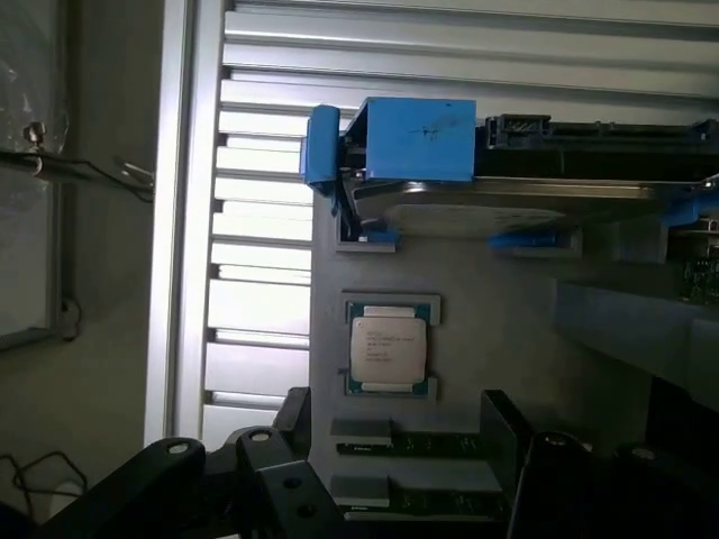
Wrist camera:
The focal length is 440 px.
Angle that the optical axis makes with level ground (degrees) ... 87
